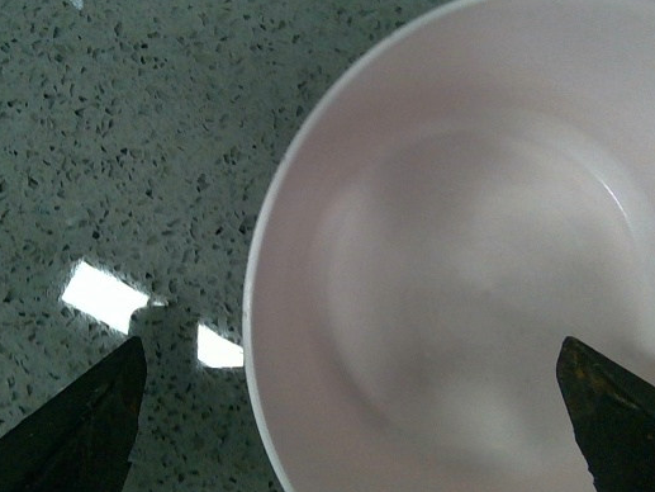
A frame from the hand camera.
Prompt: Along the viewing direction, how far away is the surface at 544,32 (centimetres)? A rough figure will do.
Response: Around 10 centimetres.

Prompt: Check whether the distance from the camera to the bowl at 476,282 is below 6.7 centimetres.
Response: No.

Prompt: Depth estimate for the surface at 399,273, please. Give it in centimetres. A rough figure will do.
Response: Its depth is about 13 centimetres.

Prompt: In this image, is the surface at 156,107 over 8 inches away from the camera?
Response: No.

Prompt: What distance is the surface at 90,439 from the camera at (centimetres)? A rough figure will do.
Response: Depth: 8 centimetres.

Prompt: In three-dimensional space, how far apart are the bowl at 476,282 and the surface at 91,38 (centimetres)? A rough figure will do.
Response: roughly 12 centimetres

